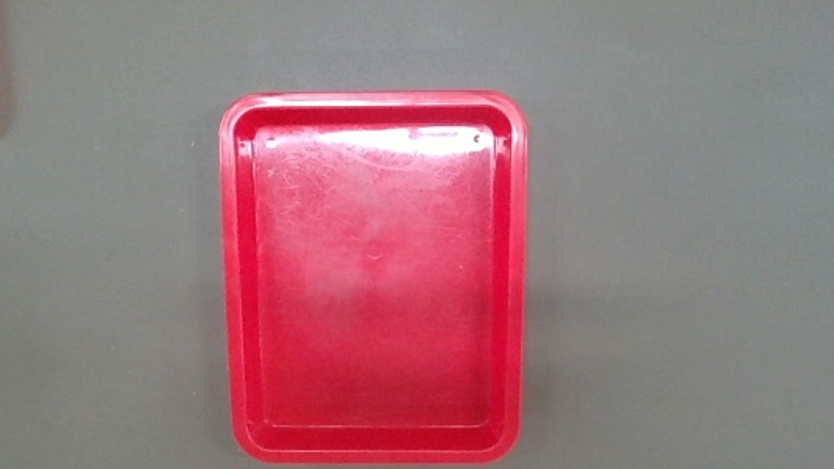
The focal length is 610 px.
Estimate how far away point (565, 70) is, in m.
0.53
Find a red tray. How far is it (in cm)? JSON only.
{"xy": [374, 206], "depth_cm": 55.1}
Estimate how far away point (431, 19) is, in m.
0.53
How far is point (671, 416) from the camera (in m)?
0.57
